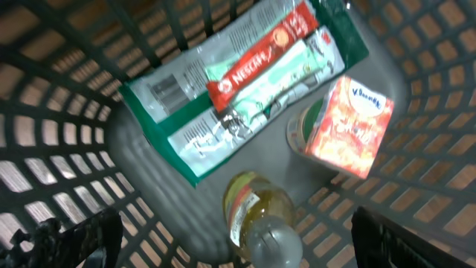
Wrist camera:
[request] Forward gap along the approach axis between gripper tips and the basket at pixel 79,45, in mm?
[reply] That'd be 116 millimetres.
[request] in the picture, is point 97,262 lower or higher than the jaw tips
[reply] Point 97,262 is lower in the picture.
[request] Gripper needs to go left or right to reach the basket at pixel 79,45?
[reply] Should be left.
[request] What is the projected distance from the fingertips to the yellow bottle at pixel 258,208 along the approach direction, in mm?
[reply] Around 57 millimetres to go.
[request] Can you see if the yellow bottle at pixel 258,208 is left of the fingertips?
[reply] no
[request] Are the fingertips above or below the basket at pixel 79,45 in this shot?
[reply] In the shot, the fingertips are below the basket at pixel 79,45.
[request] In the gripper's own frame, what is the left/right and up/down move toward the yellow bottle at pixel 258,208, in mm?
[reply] It's 14 millimetres to the right and 47 millimetres down.
